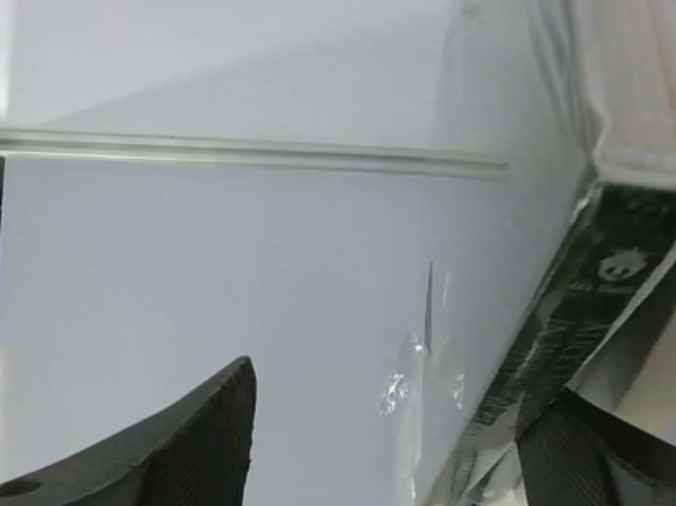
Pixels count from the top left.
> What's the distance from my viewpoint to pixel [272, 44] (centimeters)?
Roughly 53.6 cm from the viewpoint.
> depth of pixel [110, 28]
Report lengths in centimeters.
The camera is 51.3 cm from pixel [110, 28].
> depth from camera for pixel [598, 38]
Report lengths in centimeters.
Maybe 6.6 cm.
